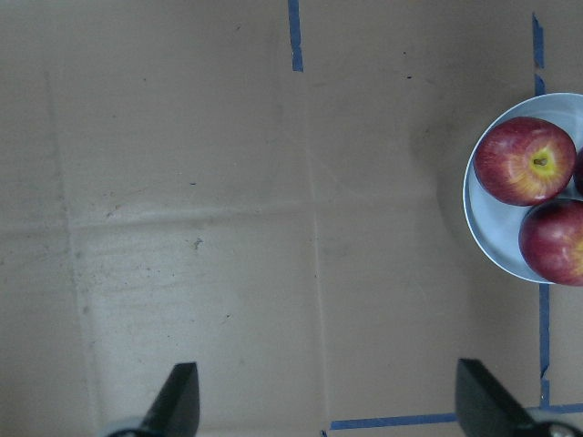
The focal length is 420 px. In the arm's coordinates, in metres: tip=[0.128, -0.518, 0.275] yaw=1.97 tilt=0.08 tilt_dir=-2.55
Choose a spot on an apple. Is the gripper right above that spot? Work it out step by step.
Apple: at (525, 158)
Spot straight below the gripper: (310, 265)
Offset right in the image ≈ 0.179 m
Offset up in the image ≈ 0.097 m
Image right, in the arm's axes = (cos(yaw), sin(yaw)) = (cos(1.97), sin(1.97)) = (-0.389, 0.921)
Image up, in the arm's axes = (-sin(yaw), cos(yaw)) = (-0.921, -0.389)
Move = offset right * image right + offset up * image up = 0.179 * (-0.389, 0.921) + 0.097 * (-0.921, -0.389) = (-0.159, 0.127) m
New position = tip + move = (0.128, -0.518) + (-0.159, 0.127) = (-0.031, -0.391) m
Length of the move = sqrt((-0.159)^2 + 0.127^2) = 0.203 m
Lined up (within 0.02 m)? 0.203 >= 0.02, so no
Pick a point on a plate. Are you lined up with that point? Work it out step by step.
Plate: at (495, 220)
Spot straight below the gripper: (310, 265)
Offset right in the image ≈ 0.182 m
Offset up in the image ≈ 0.043 m
Image right, in the arm's axes = (cos(yaw), sin(yaw)) = (cos(1.97), sin(1.97)) = (-0.389, 0.921)
Image up, in the arm's axes = (-sin(yaw), cos(yaw)) = (-0.921, -0.389)
Move = offset right * image right + offset up * image up = 0.182 * (-0.389, 0.921) + 0.043 * (-0.921, -0.389) = (-0.110, 0.151) m
New position = tip + move = (0.128, -0.518) + (-0.110, 0.151) = (0.018, -0.367) m
Length of the move = sqrt((-0.110)^2 + 0.151^2) = 0.187 m
Lined up (within 0.02 m)? 0.187 >= 0.02, so no
